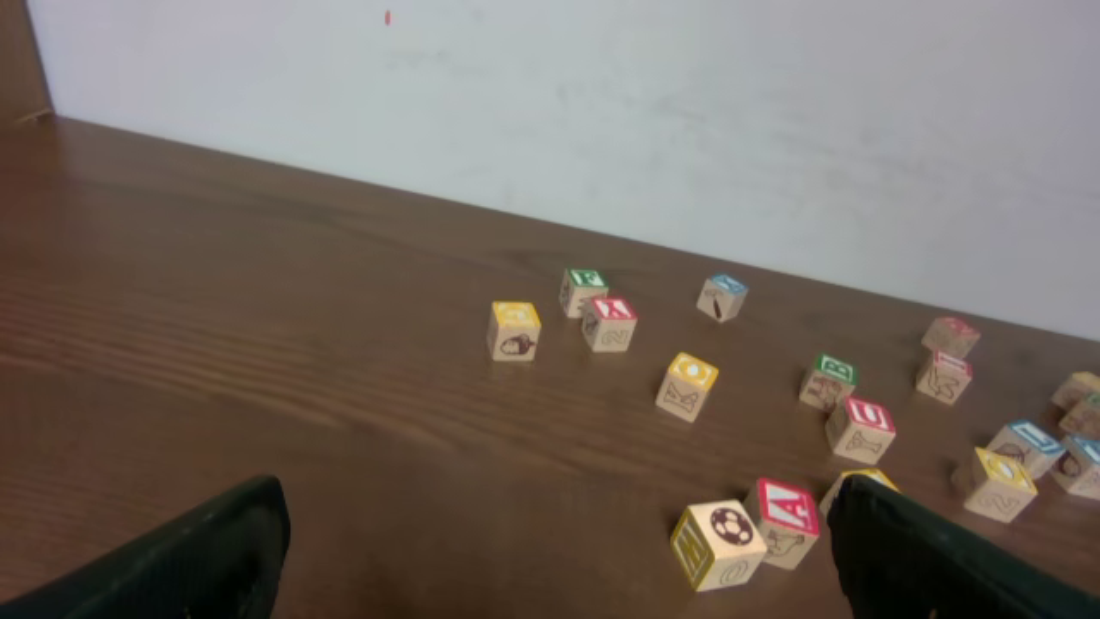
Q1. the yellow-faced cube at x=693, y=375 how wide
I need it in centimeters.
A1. 2.9 centimeters.

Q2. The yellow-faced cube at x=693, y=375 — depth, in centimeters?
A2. 37.1 centimeters.

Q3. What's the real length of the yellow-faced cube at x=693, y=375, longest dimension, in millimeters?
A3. 41 millimeters.

